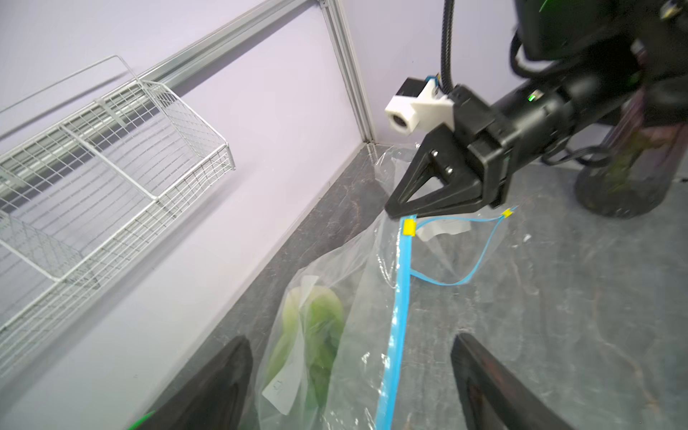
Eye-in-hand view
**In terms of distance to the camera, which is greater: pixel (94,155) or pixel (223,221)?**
Pixel (223,221)

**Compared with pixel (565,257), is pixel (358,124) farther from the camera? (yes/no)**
Yes

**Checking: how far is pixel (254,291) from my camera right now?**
Approximately 54.9 centimeters

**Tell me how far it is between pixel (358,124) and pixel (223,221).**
Approximately 50.2 centimeters

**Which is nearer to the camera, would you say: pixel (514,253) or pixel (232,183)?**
Pixel (514,253)

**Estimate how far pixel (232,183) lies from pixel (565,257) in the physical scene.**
Approximately 63.2 centimeters

